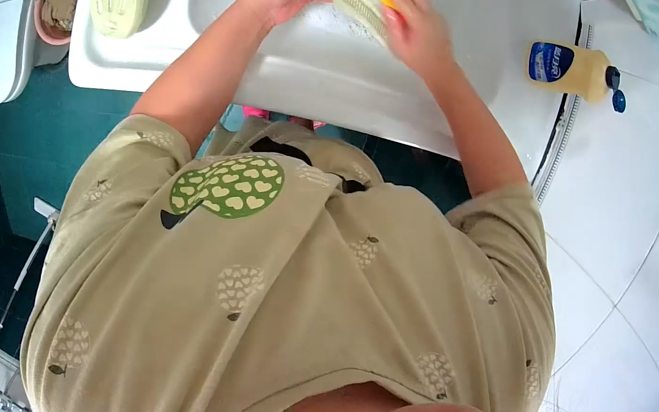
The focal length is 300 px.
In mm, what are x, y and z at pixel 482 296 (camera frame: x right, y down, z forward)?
(120, 71, 200)

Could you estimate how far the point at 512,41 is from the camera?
372 mm

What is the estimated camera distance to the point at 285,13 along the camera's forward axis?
0.277 m

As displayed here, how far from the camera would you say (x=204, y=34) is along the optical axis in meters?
0.249

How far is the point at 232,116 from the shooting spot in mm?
1198

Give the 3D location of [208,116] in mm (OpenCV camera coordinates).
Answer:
(-125, -92, 277)

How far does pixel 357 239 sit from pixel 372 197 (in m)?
0.057

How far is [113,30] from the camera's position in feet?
0.759

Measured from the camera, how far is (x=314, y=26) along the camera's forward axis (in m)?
0.394

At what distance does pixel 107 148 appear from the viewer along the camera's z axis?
0.198 metres

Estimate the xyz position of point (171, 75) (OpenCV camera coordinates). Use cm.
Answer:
(-15.4, -12.8, 24.0)

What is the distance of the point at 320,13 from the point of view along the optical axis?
1.281 feet

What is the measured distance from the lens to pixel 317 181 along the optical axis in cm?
21.8
